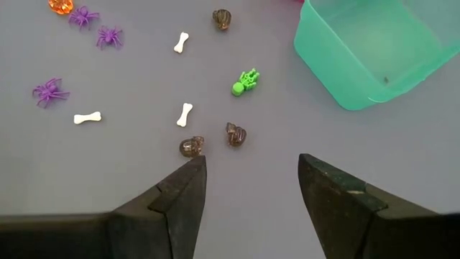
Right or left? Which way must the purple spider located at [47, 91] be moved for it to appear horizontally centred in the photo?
Right.
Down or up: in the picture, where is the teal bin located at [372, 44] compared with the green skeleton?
Up.
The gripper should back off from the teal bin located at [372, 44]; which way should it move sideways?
Left.
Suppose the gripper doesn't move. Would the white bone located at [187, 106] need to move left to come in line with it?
Nope.
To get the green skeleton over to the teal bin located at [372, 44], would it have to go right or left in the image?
Right.
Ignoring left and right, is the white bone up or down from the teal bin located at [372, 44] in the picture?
Down.
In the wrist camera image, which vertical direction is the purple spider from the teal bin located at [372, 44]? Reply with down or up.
Down.
